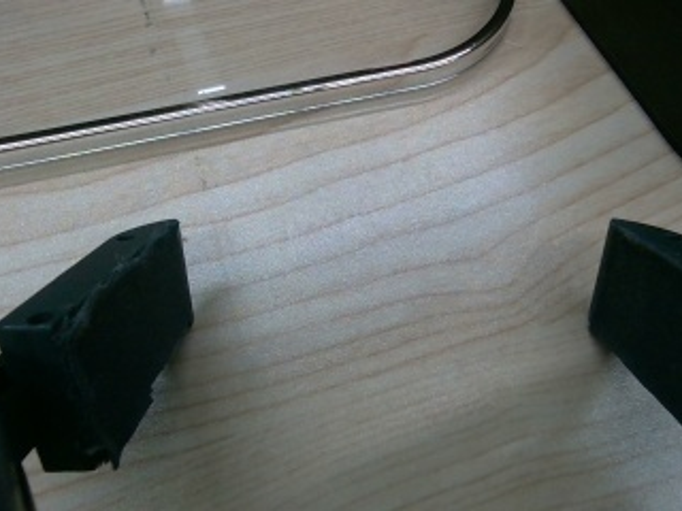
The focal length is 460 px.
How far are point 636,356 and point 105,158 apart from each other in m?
0.125

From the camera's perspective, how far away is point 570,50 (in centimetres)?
13.1

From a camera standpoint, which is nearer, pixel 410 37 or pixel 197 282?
pixel 197 282

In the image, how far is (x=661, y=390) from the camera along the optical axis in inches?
2.88

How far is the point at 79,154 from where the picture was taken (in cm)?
11.7

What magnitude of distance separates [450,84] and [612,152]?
46 mm

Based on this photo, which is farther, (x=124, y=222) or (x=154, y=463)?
(x=124, y=222)

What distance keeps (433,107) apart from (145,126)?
0.074 meters

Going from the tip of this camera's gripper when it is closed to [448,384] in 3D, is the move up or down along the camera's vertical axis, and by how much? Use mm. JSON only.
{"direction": "down", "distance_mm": 25}

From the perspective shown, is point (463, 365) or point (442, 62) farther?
point (442, 62)

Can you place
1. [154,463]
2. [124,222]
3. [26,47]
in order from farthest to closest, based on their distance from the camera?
1. [26,47]
2. [124,222]
3. [154,463]

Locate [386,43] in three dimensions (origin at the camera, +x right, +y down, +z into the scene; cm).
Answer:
(1.3, -6.0, 13.1)

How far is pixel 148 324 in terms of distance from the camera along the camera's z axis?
7.4 cm

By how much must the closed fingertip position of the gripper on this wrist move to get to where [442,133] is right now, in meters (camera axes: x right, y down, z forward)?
(0.012, -0.034, 0.009)

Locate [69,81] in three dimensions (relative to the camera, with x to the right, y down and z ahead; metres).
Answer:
(-0.073, -0.047, 0.127)

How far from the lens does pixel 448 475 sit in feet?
0.290

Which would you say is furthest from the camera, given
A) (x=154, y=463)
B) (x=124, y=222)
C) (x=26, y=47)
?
(x=26, y=47)

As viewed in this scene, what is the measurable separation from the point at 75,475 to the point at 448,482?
0.070 metres

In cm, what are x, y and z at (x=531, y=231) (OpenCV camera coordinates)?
(4.6, -0.6, 10.9)

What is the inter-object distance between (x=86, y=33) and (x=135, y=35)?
0.014 meters

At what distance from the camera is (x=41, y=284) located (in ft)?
0.345

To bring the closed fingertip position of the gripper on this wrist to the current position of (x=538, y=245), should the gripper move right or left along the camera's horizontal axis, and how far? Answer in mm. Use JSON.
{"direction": "right", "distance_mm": 32}

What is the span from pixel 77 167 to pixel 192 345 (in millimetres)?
56

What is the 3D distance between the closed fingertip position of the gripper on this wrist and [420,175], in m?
0.023

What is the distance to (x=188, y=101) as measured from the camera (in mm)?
124

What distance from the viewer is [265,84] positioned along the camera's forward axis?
126 millimetres

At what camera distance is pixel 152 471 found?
3.54 inches
